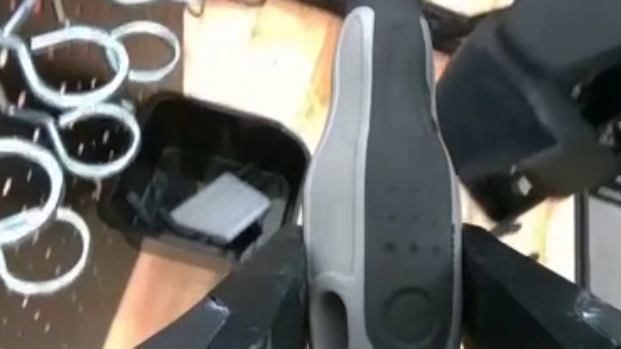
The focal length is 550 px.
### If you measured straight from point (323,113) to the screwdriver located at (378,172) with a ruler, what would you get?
A string stretched from point (323,113) to the screwdriver located at (378,172) would measure 59.4 cm.

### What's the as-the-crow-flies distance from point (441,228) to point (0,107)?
Point (441,228) and point (0,107) sit about 15.0 cm from each other.

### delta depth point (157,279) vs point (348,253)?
Behind point (348,253), at a greater camera distance, sits point (157,279), by 44.6 cm.

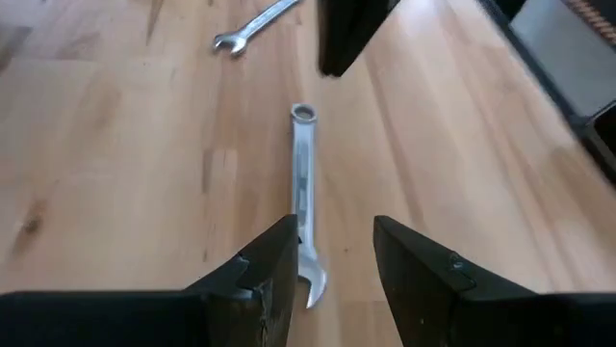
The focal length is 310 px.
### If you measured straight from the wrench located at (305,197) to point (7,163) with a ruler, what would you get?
A string stretched from the wrench located at (305,197) to point (7,163) would measure 14.3 cm.

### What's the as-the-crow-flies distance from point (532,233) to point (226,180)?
Point (532,233) and point (226,180) sit about 16.4 cm from each other.

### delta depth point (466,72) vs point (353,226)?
Behind point (353,226), at a greater camera distance, sits point (466,72), by 9.0 cm.

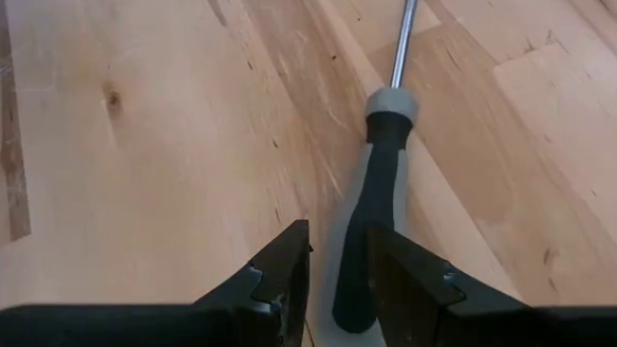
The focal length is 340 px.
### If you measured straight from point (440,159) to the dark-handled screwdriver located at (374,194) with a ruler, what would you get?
A string stretched from point (440,159) to the dark-handled screwdriver located at (374,194) would measure 3.9 cm.

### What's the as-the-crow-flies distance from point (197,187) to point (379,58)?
Point (197,187) and point (379,58) sit about 10.9 cm from each other.

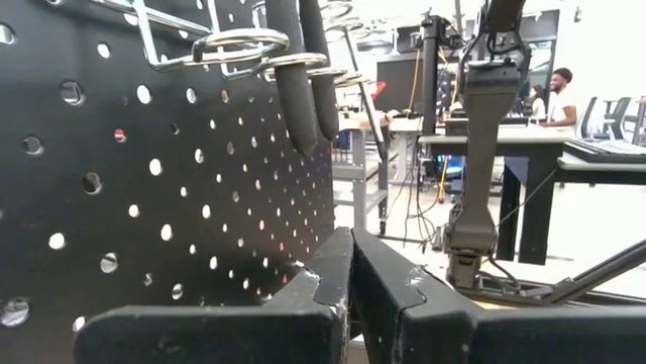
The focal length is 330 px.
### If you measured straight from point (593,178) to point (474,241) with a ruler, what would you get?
A string stretched from point (593,178) to point (474,241) would measure 74.7 cm.

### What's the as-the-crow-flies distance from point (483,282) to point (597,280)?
Point (483,282) and point (597,280) sit about 17.8 cm from each other.

